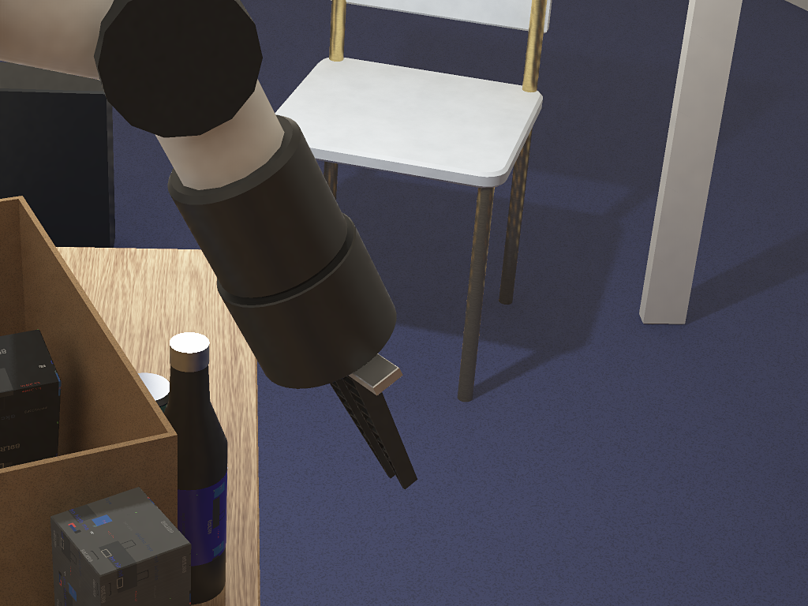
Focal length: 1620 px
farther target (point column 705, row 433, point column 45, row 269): Point column 705, row 433.
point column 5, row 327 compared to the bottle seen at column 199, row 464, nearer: The bottle seen at column 199, row 464.
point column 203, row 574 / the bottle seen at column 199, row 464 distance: 0.11 m.
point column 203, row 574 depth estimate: 1.31 m.
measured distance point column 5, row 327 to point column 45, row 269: 0.13 m.
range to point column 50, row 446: 1.34 m.
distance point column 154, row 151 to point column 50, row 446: 2.51 m.
